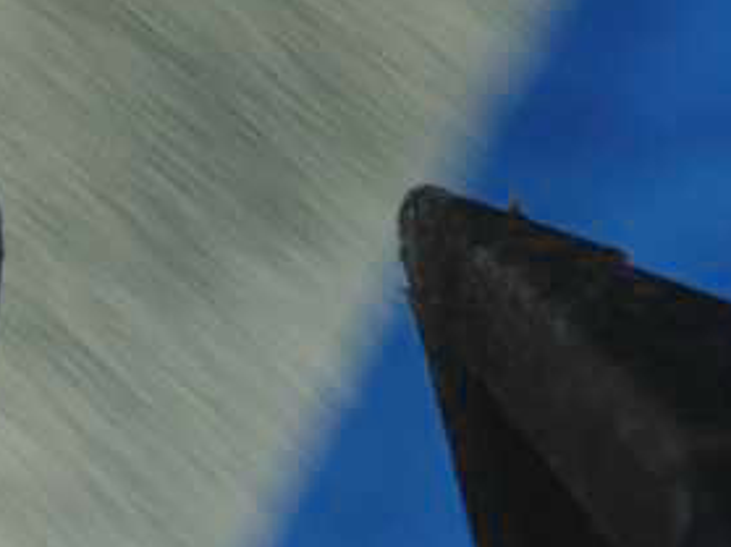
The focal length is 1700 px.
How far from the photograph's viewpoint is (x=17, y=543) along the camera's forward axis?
0.851ft

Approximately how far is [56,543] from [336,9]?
3.61 inches

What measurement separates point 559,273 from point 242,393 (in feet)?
0.464

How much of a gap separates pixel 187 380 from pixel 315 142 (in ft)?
0.135

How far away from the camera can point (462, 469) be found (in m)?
0.137

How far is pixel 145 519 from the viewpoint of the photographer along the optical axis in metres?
0.261

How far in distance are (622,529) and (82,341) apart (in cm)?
16.8

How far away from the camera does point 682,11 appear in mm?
268

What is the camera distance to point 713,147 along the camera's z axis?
0.884 ft

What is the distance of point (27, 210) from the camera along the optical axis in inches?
10.06

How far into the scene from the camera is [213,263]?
25.8 centimetres

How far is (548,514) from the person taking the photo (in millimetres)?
128

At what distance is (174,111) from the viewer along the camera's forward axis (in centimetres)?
25.5

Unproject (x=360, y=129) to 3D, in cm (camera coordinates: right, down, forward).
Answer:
(-0.1, -2.2, 25.7)

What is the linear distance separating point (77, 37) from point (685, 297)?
0.509 ft

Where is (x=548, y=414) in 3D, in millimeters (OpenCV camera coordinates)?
(12, 9, 113)

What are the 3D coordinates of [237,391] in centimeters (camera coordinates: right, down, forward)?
(-1.9, 1.8, 25.9)

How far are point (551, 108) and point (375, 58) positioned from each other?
3.0 cm
